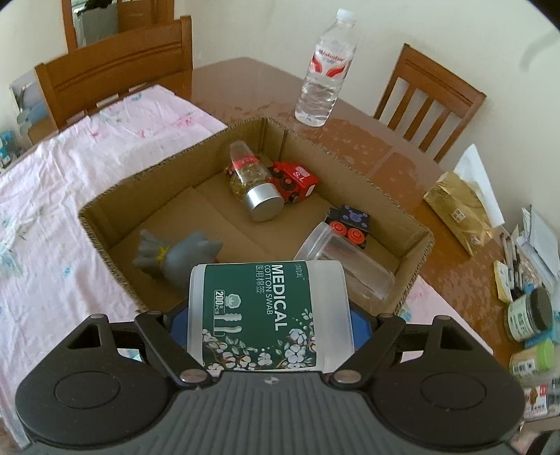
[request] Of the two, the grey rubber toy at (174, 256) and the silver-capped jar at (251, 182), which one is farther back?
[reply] the silver-capped jar
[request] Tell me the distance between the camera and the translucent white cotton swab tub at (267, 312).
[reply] 11.4 cm
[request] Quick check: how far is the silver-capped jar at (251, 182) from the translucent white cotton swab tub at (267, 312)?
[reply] 17.2 cm
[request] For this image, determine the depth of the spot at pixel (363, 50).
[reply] 88.3 cm
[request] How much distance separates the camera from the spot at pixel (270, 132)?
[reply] 31.2 cm
